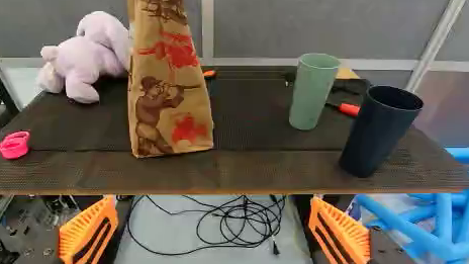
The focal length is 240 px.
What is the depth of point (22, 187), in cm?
47.3
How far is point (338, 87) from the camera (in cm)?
81.8
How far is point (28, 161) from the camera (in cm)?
53.0
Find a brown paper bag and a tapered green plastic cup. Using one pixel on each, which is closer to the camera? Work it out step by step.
Brown paper bag: pixel (169, 106), depth ~ 45.9 cm
Tapered green plastic cup: pixel (317, 69), depth ~ 51.6 cm
Comparison: 45.9 < 51.6
Closer: brown paper bag
